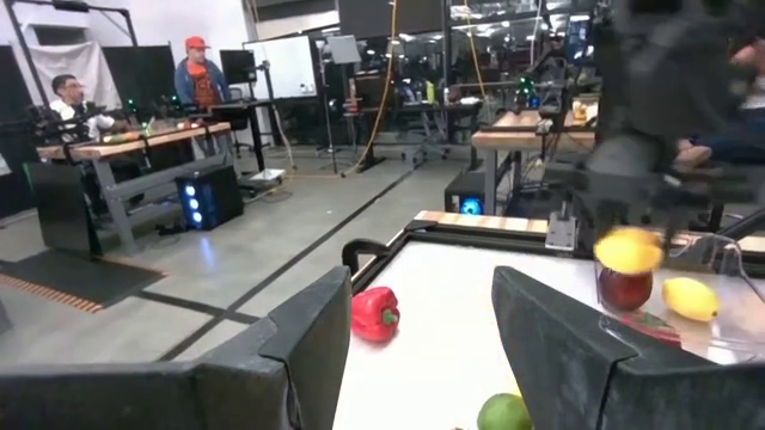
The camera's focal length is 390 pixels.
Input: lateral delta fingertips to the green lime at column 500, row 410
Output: 9.9 cm to the right
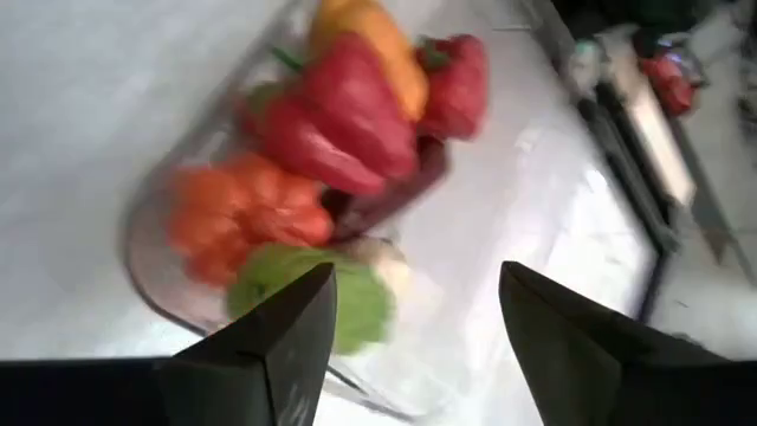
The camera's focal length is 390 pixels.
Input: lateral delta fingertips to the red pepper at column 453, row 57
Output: 4.1 cm to the right
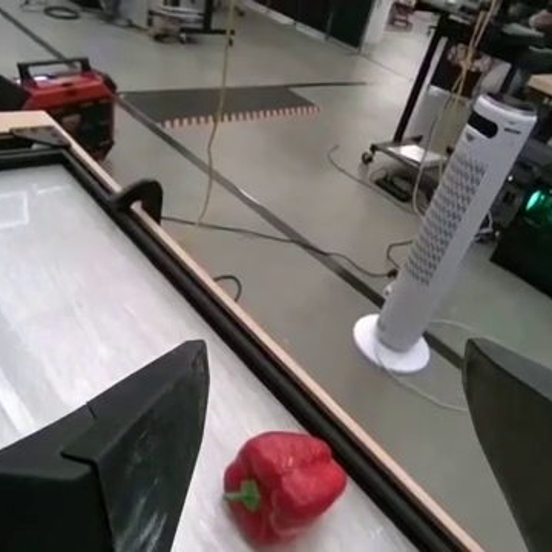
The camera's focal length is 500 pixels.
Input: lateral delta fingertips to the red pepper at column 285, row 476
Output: 1.4 cm to the left
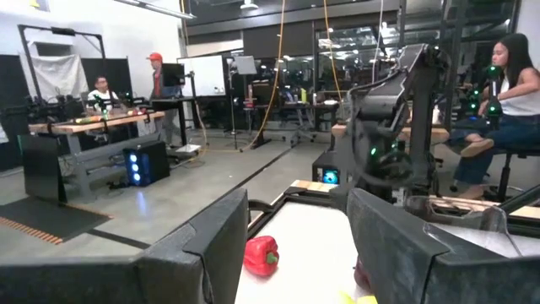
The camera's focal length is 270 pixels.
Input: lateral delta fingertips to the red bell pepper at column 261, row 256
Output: 3.2 cm to the left
